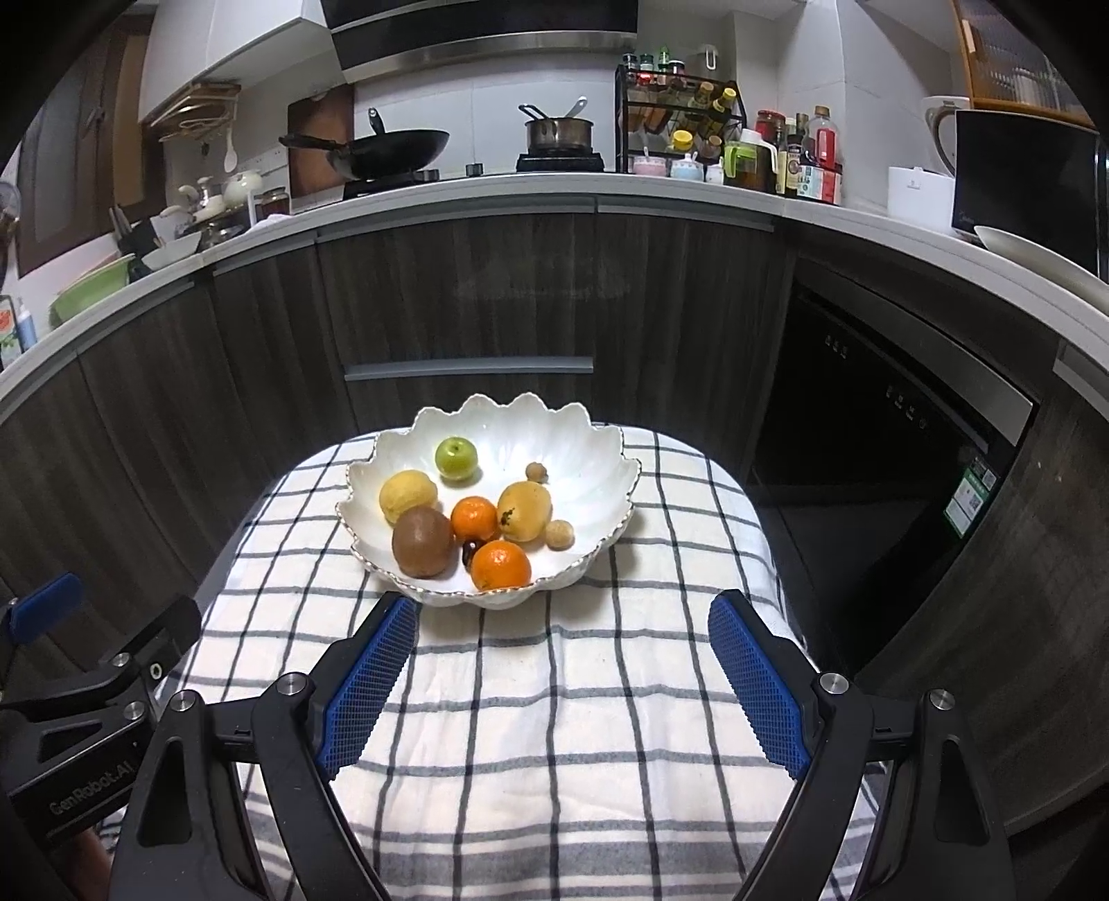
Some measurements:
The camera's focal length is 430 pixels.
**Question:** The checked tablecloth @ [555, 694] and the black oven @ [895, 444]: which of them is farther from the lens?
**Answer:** The black oven

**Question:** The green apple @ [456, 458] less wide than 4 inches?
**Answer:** Yes

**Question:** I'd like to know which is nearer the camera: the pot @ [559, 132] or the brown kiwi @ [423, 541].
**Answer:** The brown kiwi

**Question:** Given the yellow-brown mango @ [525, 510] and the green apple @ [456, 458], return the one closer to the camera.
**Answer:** The yellow-brown mango

